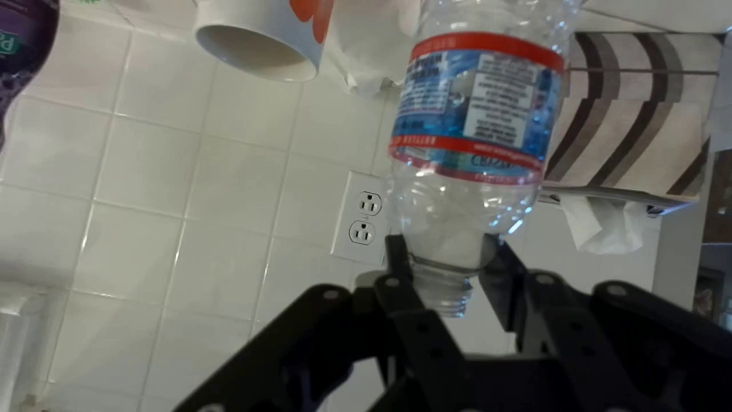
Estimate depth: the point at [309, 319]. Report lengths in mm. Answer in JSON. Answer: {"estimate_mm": 106}
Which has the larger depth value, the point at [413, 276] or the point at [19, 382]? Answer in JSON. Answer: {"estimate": "point at [19, 382]"}
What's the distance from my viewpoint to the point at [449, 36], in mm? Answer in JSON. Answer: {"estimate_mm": 138}
